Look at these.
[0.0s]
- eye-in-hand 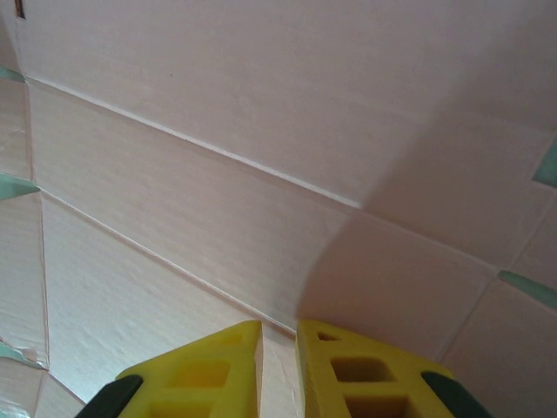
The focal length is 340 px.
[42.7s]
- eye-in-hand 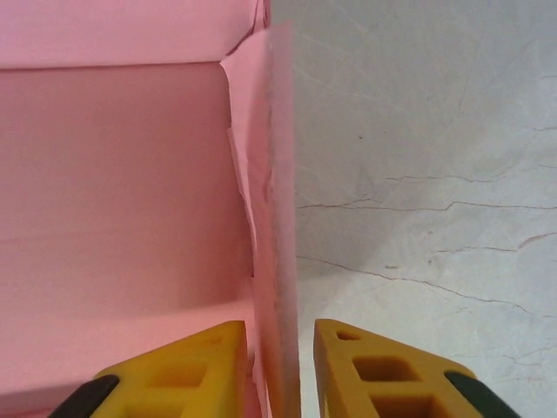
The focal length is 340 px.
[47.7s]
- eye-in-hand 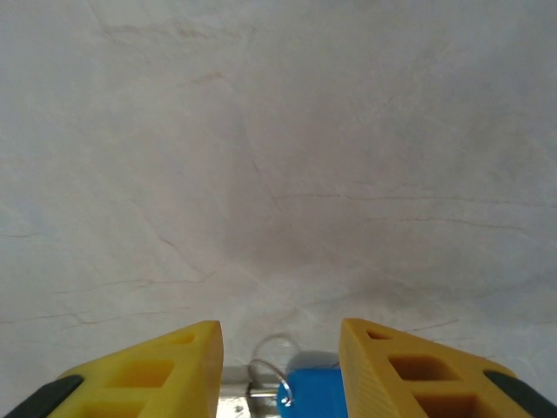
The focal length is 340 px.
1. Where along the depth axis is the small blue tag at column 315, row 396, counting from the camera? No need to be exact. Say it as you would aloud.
one hundred seven millimetres
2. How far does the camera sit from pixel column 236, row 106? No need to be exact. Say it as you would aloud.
one hundred six millimetres
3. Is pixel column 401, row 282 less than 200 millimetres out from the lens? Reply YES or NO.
YES
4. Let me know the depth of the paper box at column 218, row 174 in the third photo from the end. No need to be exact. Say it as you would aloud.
ninety-one millimetres
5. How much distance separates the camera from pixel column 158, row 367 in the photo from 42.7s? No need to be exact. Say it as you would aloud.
sixty-nine millimetres
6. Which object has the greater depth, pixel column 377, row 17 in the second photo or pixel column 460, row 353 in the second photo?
pixel column 460, row 353 in the second photo
